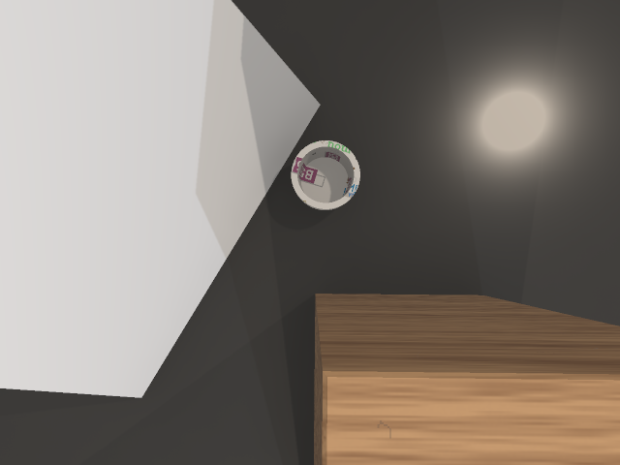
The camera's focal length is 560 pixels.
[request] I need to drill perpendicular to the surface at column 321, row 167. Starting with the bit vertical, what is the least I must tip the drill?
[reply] 0 deg
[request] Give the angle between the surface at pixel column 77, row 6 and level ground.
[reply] 60 deg
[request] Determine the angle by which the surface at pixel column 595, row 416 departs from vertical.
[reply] 90 deg
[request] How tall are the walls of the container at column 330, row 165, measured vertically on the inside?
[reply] 0.8 in
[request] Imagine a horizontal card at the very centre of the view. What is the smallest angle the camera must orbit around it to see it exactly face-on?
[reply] 2 deg
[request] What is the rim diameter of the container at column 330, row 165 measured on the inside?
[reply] 1.1 in
